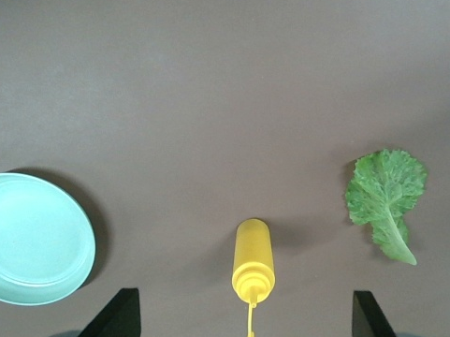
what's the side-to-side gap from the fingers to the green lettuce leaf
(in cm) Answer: right: 17.2 cm
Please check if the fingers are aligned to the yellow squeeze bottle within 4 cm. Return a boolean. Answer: false
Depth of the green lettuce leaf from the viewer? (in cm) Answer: 50.3 cm
